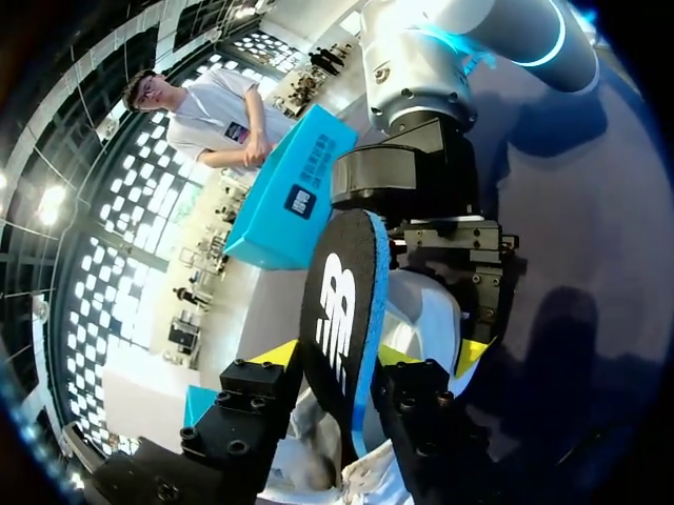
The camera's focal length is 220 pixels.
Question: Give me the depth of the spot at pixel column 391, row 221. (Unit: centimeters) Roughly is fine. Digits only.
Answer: 13

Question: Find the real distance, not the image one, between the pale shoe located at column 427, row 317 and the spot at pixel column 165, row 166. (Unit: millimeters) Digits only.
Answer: 8877

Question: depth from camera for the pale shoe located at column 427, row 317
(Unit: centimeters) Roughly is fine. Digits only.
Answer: 11

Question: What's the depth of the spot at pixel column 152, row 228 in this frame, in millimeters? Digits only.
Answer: 5643

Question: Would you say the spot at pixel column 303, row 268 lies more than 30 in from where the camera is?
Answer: Nope

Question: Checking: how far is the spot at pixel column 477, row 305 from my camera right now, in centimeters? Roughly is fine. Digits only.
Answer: 12

